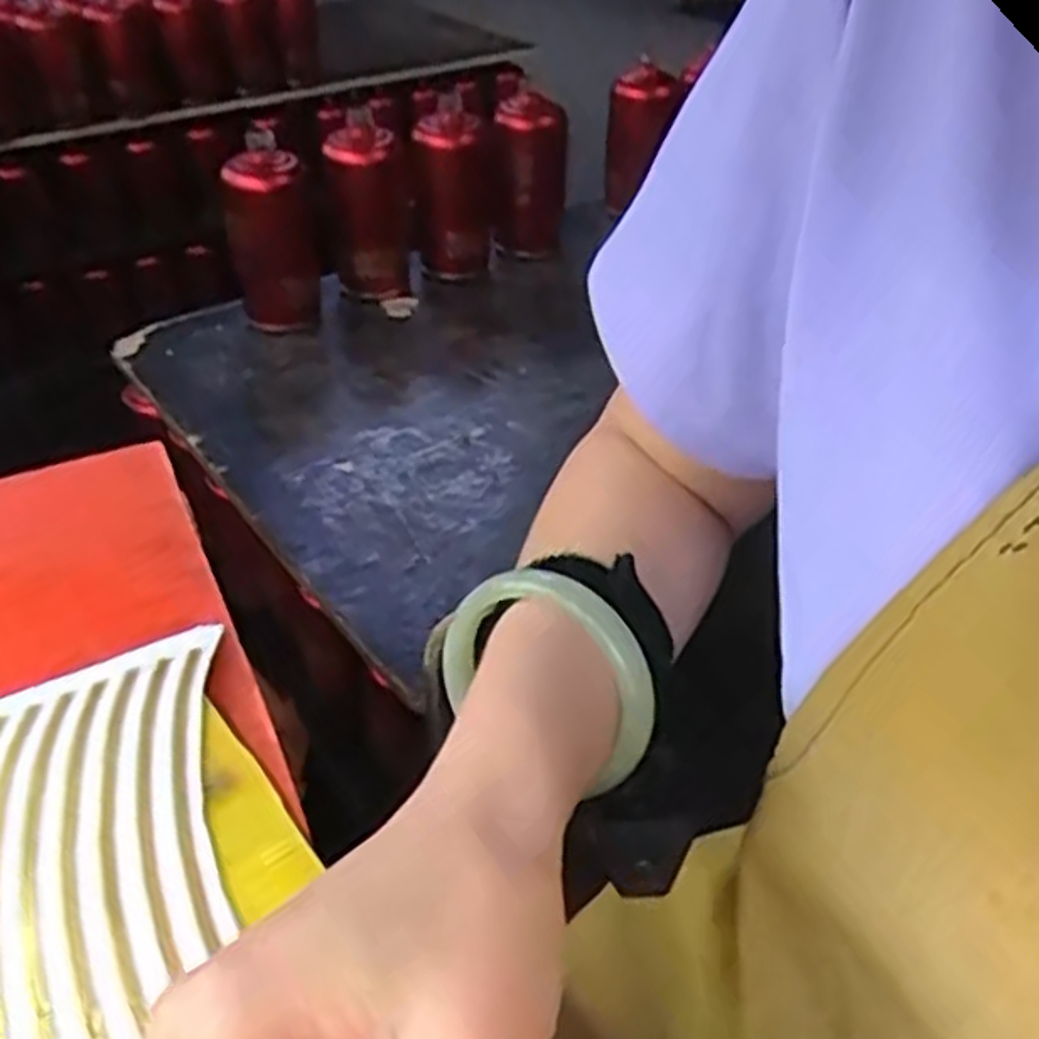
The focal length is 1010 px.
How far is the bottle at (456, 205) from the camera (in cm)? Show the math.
Endpoints: (447, 109), (461, 280)
Actual size ≈ 18.8 cm
Apparent size = √((461 − 447)² + (280 − 109)²) = 172 px
Depth = focal length × actual size / apparent size = 1010 × 18.8 / 172 = 110.4 cm
